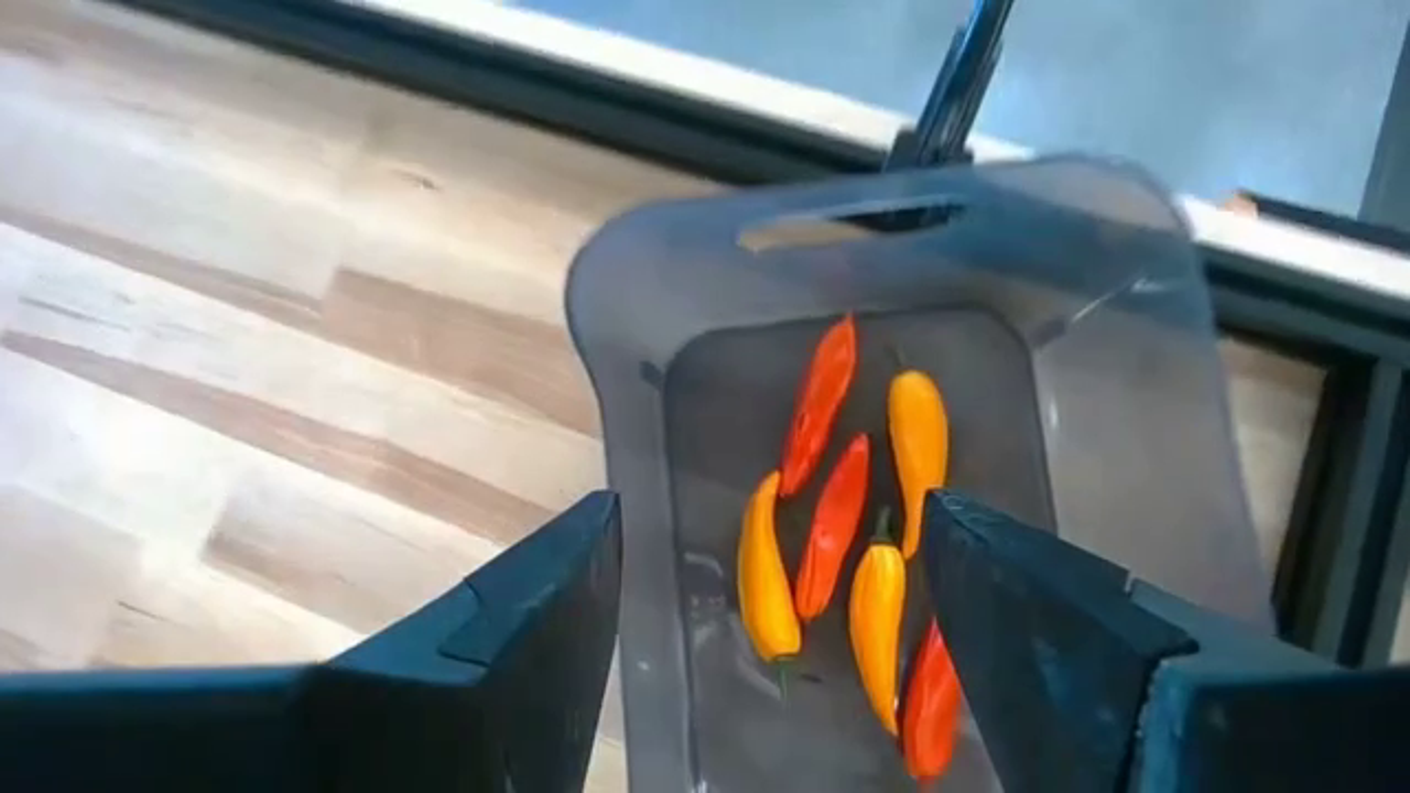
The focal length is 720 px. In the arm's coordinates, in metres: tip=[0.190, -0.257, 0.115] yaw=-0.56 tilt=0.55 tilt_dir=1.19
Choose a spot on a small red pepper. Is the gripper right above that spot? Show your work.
Small red pepper: pixel (933, 694)
Where the gripper would land: (793, 523)
Gap right in the image ≈ 0.040 m
Gap up in the image ≈ -0.049 m
Image right, in the arm's axes = (cos(yaw), sin(yaw)) = (cos(-0.56), sin(-0.56)) = (0.847, -0.531)
Image up, in the arm's axes = (-sin(yaw), cos(yaw)) = (0.531, 0.847)
Move = gap right × image right + gap up × image up = 0.040 × (0.847, -0.531) + (-0.049) × (0.531, 0.847) = (0.008, -0.063) m
New position = tip + move = (0.190, -0.257) + (0.008, -0.063) = (0.198, -0.320) m
Length of the move = √(0.008² + (-0.063)²) = 0.064 m
Lined up (within 0.02 m)? 0.064 ≥ 0.02, so no
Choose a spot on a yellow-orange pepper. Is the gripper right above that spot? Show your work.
Yellow-orange pepper: pixel (765, 598)
Where the gripper would land: (793, 523)
Gap right in the image ≈ -0.009 m
Gap up in the image ≈ -0.022 m
Image right, in the arm's axes = (cos(yaw), sin(yaw)) = (cos(-0.56), sin(-0.56)) = (0.847, -0.531)
Image up, in the arm's axes = (-sin(yaw), cos(yaw)) = (0.531, 0.847)
Move = gap right × image right + gap up × image up = -0.009 × (0.847, -0.531) + (-0.022) × (0.531, 0.847) = (-0.019, -0.014) m
New position = tip + move = (0.190, -0.257) + (-0.019, -0.014) = (0.171, -0.271) m
Length of the move = √((-0.019)² + (-0.014)²) = 0.024 m
Lined up (within 0.02 m)? 0.024 ≥ 0.02, so no
